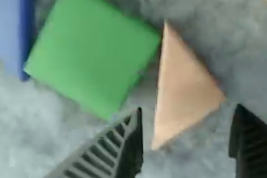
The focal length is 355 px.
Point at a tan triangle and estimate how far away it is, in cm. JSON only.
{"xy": [181, 87], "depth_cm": 12.3}
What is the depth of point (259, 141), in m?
0.11
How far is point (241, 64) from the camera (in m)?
0.13
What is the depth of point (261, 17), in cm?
12.4
